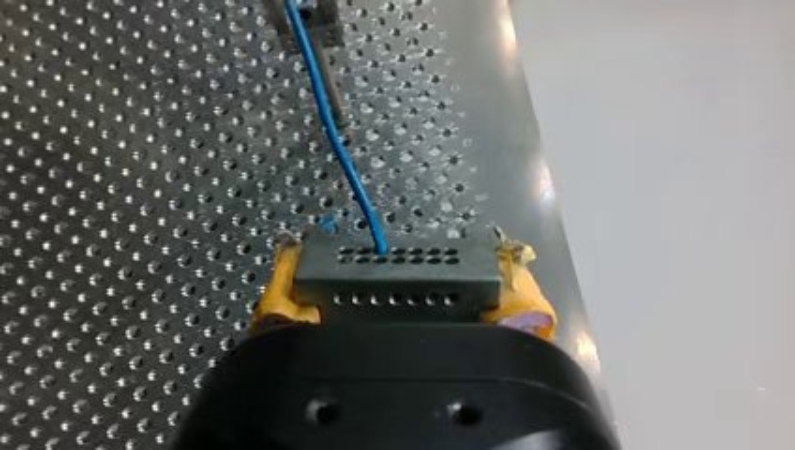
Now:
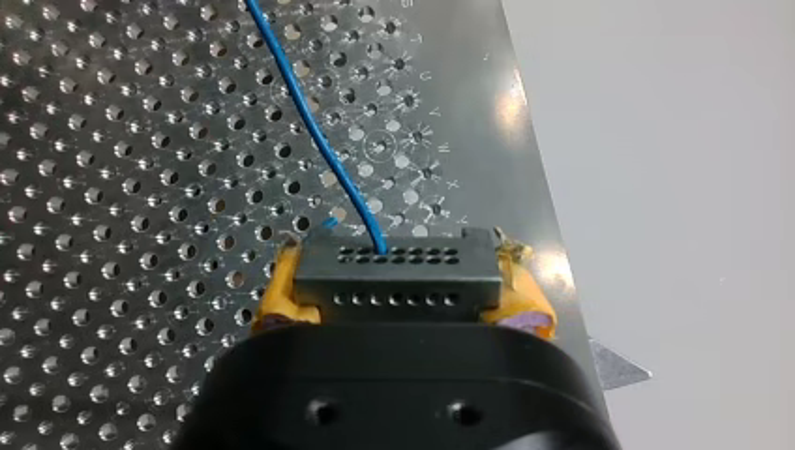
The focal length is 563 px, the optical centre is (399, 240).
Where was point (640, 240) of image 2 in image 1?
[678, 397]
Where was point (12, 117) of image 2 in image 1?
[167, 276]
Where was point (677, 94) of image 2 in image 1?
[707, 272]
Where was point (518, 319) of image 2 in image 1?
on the gripper
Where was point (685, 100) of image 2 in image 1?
[714, 277]
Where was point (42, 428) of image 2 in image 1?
out of view
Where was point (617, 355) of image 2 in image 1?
out of view
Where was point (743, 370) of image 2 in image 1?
out of view
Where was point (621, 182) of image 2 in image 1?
[660, 345]
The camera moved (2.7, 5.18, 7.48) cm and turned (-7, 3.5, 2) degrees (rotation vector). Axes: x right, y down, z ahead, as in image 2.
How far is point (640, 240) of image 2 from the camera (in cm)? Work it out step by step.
Match in image 1: (678, 397)
Lens distortion: small
Corrected for the turn = (678, 397) rotated by (7, -3.5, -2) degrees = (634, 313)
Shift in y = 313 − 240 = 73 px
Pixels from centre = 313 − 240 = 73 px
Depth = (focal length × move down − pixels from centre × move ahead) ÷ shift = (563 × 5.18 − 73 × 7.48) ÷ 73 = (2916.34 − 546.04) ÷ 73 = 2370.3 ÷ 73 = 32.5 cm
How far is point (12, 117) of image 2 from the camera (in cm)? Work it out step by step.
Match in image 1: (167, 276)
Lens distortion: small
Corrected for the turn = (167, 276) rotated by (7, -3.5, -2) degrees = (126, 216)
Shift in x = 126 − 12 = 114 px
Pixels from centre = 126 − 399 = -273 px
Depth = (focal length × move right − pixels from centre × move ahead) ÷ shift = (563 × 2.7 − (-273) × 7.48) ÷ 114 = (1520.1 − (-2042.04)) ÷ 114 = 3562.14 ÷ 114 = 31.2 cm
